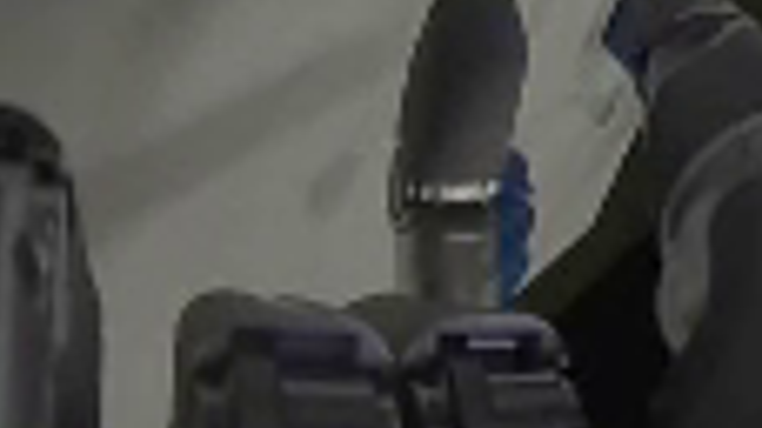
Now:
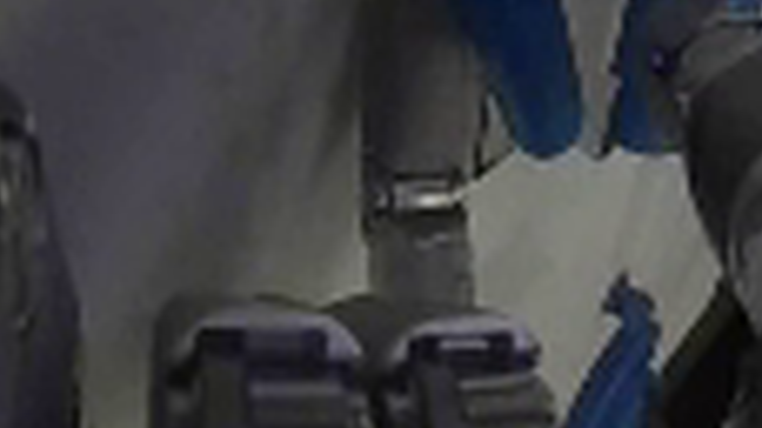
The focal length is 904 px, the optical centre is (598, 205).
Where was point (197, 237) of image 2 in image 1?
out of view
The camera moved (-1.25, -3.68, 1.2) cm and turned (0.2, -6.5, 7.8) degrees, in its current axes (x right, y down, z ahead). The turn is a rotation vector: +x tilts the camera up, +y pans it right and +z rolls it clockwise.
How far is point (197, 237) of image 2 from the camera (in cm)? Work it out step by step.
Match in image 1: out of view, so can't triangulate
Depth ~ 13.3 cm
